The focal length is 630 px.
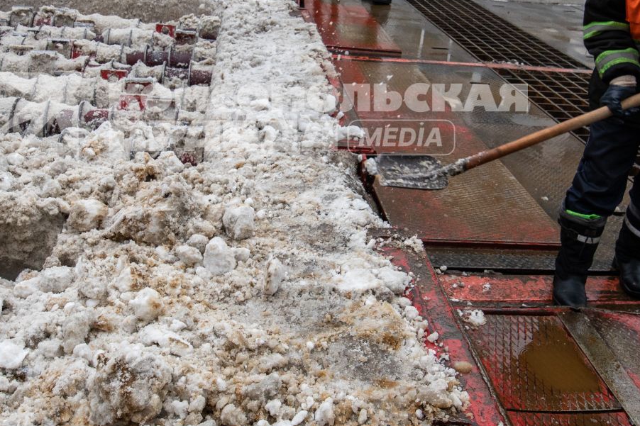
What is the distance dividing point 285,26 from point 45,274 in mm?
3157

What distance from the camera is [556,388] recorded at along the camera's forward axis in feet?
6.84

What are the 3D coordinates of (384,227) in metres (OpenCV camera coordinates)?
(0.23, 0.04, 2.38)

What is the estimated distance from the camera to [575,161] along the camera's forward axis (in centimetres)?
358

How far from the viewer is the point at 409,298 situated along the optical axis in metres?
2.08

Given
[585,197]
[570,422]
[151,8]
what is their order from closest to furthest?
[570,422] < [585,197] < [151,8]

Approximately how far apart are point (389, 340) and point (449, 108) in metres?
2.53

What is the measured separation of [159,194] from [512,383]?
1299 mm

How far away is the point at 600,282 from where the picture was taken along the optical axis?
2657mm

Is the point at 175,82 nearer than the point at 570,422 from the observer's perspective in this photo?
No

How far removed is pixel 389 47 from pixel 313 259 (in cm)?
345

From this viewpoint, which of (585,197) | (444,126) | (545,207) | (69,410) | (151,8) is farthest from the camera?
(151,8)

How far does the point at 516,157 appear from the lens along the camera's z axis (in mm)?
3558

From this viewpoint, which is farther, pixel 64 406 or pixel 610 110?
pixel 610 110

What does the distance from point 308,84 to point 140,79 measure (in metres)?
1.05

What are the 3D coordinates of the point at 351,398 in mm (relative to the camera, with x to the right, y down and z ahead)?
(70, 453, 1685)

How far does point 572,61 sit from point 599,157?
11.4ft

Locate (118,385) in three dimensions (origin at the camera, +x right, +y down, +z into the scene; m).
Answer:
(-0.47, 0.39, 1.48)

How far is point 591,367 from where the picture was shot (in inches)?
86.4

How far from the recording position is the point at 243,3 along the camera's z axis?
5187 mm

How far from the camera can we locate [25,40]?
4.12 m

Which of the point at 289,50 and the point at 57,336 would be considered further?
the point at 289,50

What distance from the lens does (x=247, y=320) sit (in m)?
1.92
